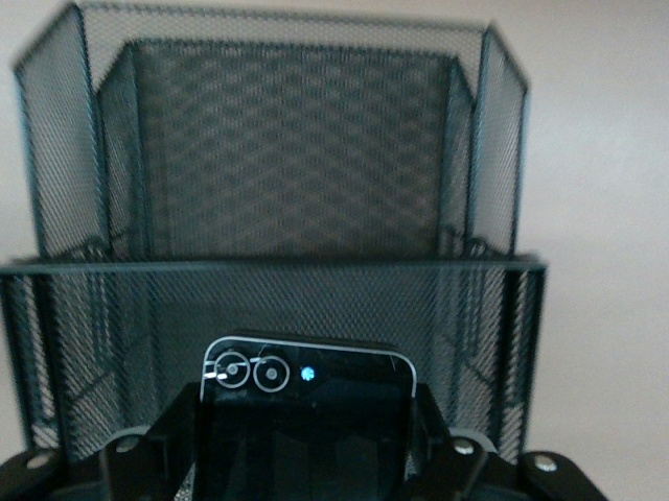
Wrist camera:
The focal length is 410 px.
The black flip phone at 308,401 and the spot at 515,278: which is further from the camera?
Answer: The spot at 515,278.
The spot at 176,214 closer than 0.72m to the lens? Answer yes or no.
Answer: Yes.
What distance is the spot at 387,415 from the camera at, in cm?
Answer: 13.4cm.
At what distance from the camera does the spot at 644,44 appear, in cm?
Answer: 32.6cm.
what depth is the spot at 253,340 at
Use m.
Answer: 0.131m.
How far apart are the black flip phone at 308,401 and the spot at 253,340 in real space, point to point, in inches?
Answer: 1.1in.
